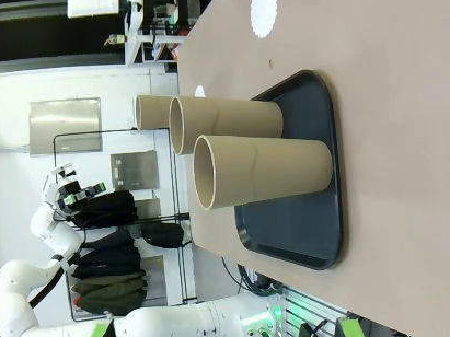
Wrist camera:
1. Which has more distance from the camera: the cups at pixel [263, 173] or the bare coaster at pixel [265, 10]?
The bare coaster is deeper.
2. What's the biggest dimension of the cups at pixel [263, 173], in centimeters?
Around 17.4 cm, longest side.
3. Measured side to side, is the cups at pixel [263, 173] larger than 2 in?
Yes
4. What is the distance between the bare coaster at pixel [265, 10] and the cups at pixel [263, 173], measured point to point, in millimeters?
~327 mm
